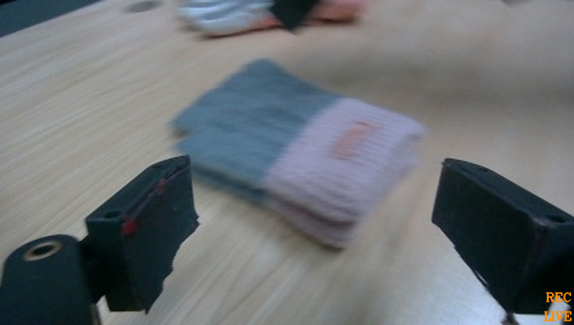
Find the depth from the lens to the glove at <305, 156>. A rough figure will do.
Roughly 163 mm from the viewpoint.
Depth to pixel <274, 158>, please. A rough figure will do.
About 174 mm.
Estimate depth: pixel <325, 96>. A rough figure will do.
I'd estimate 213 mm.
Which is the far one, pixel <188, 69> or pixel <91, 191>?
Pixel <188, 69>, it's more distant.
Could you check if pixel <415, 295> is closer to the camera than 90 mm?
no
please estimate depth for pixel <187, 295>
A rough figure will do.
Maybe 137 mm.
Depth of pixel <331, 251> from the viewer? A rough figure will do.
The depth is 148 mm.
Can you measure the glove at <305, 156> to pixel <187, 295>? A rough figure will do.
Roughly 91 mm in a straight line.
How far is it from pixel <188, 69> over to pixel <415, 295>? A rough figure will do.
Roughly 263 mm in a straight line.
